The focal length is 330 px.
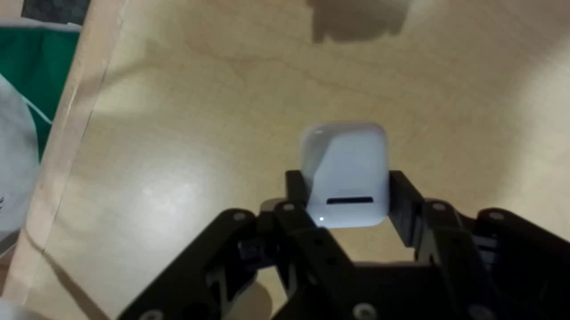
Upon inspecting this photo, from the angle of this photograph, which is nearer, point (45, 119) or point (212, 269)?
point (212, 269)

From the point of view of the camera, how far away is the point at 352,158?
154mm

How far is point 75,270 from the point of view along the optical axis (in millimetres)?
292

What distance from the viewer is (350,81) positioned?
24.8 centimetres

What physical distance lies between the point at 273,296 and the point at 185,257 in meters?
0.270

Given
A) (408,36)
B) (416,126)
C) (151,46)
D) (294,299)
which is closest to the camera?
(294,299)

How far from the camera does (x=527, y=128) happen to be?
0.290m

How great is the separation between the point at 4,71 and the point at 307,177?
0.295m

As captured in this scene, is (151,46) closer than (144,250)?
Yes

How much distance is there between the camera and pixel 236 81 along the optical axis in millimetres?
236

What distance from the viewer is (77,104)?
22.9cm

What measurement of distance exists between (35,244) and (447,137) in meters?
0.362

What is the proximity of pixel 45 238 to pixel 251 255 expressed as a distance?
248 mm

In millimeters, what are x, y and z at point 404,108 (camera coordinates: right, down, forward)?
(95, -42, 265)

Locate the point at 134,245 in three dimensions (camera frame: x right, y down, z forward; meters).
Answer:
(-0.134, 0.075, 0.288)

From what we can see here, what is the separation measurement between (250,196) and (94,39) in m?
0.159

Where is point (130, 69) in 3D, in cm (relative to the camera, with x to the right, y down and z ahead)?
(-10.7, -6.3, 22.3)

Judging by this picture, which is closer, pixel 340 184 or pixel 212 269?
pixel 212 269

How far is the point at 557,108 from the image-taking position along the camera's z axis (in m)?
0.285

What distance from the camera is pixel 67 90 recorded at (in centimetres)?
22.6

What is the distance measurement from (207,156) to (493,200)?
0.276m

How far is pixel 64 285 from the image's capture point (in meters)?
0.298

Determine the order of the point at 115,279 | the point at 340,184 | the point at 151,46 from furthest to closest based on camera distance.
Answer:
the point at 115,279, the point at 151,46, the point at 340,184
